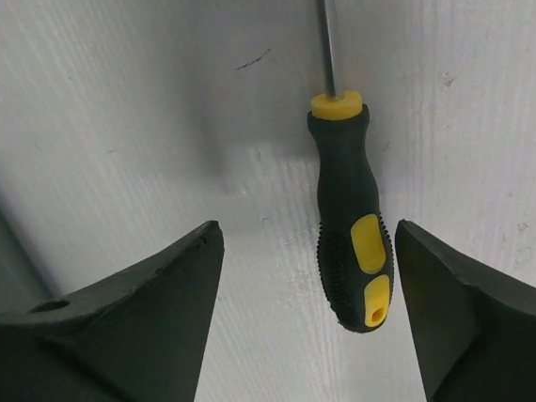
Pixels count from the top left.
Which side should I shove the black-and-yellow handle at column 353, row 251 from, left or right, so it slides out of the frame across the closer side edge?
left
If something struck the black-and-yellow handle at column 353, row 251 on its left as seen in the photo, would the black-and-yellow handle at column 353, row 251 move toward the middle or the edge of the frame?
the edge
